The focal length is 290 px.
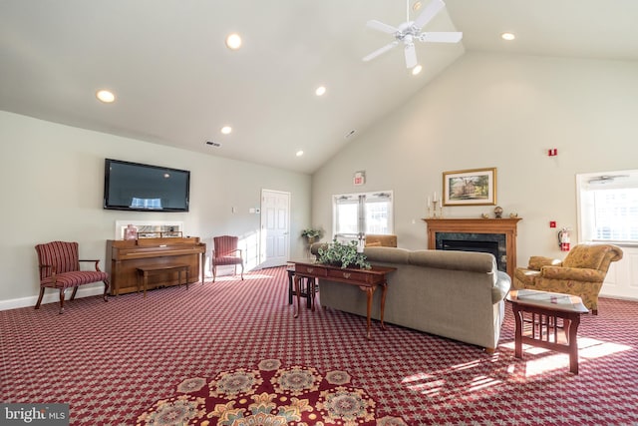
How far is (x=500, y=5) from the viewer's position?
4242 millimetres

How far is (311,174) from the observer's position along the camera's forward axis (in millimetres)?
9078

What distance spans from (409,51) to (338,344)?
3.46 metres

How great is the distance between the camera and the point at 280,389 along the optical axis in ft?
6.96

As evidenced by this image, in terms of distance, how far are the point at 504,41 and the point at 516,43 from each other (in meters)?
0.20

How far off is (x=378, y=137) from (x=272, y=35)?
13.3 feet

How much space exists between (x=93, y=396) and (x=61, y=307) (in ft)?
8.35

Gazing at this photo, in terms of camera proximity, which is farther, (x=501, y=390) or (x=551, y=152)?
(x=551, y=152)

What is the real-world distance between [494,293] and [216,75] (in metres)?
4.65

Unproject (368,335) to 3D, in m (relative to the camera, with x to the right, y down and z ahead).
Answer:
(0.52, 1.30, 3.10)

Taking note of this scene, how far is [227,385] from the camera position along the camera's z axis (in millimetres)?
2180

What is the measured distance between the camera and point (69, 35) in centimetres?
336

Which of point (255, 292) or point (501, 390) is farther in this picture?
point (255, 292)

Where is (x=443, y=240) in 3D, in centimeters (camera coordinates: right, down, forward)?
(269, 61, 636)

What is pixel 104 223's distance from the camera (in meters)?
5.00

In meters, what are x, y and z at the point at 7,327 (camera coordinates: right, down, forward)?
(-3.54, 1.30, 3.34)

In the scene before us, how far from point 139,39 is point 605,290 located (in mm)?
7872

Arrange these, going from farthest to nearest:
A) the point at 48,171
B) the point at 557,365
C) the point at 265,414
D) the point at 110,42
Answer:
the point at 48,171 > the point at 110,42 > the point at 557,365 > the point at 265,414

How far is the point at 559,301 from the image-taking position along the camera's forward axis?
2.60 metres

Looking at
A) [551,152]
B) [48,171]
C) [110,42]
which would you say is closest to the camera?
[110,42]

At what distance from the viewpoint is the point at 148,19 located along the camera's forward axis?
344cm

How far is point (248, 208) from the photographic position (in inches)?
290

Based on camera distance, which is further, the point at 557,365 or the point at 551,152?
the point at 551,152
